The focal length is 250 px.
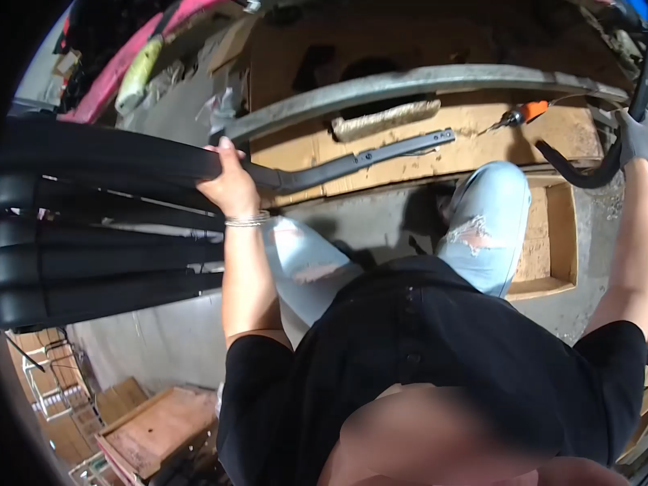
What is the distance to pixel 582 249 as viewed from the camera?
583mm

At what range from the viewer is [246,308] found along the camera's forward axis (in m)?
0.321

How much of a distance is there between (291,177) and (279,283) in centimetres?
22.8

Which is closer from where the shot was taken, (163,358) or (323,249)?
(323,249)

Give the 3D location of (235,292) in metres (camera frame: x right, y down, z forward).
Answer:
(-0.124, 0.066, 0.326)

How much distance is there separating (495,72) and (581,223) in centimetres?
77.9

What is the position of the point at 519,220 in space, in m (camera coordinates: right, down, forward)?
(0.307, -0.039, 0.308)

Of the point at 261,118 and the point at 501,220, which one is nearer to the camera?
the point at 501,220

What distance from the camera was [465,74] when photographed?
32.9 centimetres

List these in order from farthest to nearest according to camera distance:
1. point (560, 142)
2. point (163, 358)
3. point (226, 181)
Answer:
point (163, 358)
point (560, 142)
point (226, 181)

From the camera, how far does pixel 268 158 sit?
630mm

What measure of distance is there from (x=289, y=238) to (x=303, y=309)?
5.81 inches

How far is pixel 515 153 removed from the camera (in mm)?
451

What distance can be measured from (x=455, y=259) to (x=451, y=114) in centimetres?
35.9

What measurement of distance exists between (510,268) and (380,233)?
49.2 centimetres

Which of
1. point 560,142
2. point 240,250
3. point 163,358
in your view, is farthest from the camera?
point 163,358

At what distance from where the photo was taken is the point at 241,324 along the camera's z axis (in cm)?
32.2

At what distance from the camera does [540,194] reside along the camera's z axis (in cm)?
61.8

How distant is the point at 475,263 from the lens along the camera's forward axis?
0.367 m

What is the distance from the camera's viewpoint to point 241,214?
12.53 inches

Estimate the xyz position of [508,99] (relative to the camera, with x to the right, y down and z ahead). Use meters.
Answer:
(0.436, -0.367, 0.419)

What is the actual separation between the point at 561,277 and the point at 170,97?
2.139m

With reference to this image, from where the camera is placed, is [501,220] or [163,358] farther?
[163,358]
